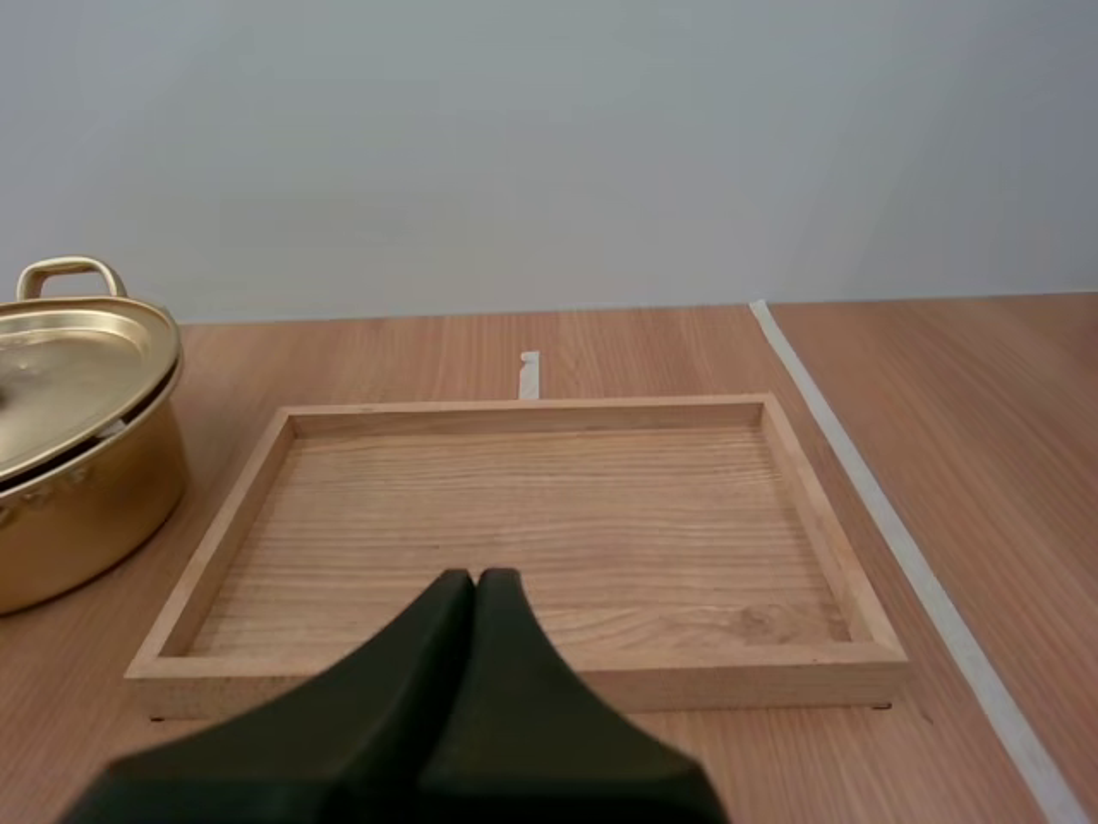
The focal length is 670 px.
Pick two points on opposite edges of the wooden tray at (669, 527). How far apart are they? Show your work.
Actual span ≈ 25.7 cm
Edges: (190, 565), (850, 549)
Span in the image = √((850 - 190)² + (565 - 549)²) = 660 px
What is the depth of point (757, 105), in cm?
40.1
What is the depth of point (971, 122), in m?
0.408
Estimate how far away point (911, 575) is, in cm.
27.4
